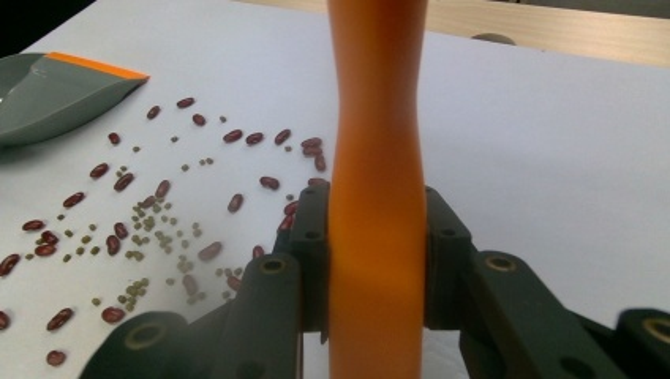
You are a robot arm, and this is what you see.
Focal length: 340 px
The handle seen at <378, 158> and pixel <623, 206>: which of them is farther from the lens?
Pixel <623, 206>.

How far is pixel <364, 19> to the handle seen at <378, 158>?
3.2 cm.

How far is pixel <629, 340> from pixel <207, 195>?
25.1 cm.

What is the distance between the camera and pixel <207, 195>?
26.0 cm.

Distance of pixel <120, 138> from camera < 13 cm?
No.

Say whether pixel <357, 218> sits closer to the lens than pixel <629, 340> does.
No.

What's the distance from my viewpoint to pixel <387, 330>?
7.5 cm.

